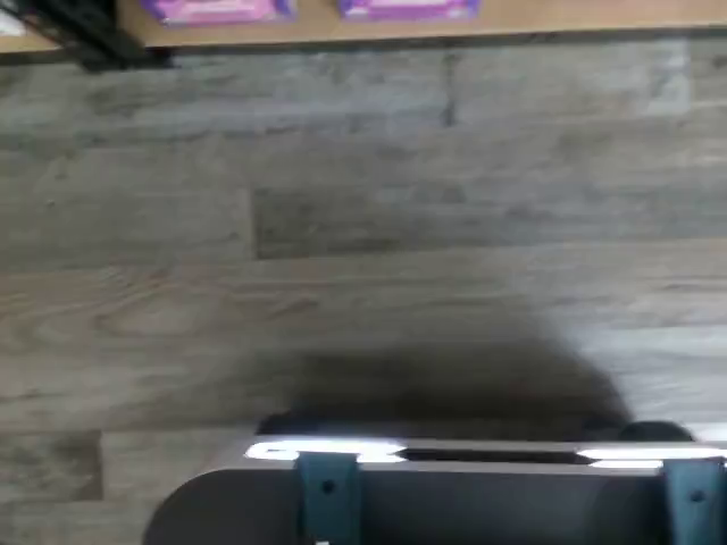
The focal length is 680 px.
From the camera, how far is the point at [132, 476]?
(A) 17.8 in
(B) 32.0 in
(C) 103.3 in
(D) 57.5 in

B

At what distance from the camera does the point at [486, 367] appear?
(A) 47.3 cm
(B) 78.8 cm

B

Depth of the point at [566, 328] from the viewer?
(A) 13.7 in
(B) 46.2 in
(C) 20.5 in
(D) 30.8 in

D

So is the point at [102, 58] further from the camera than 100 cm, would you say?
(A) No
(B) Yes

A

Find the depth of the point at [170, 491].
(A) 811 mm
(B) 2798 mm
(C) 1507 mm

A

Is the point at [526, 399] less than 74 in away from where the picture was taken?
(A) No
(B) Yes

B

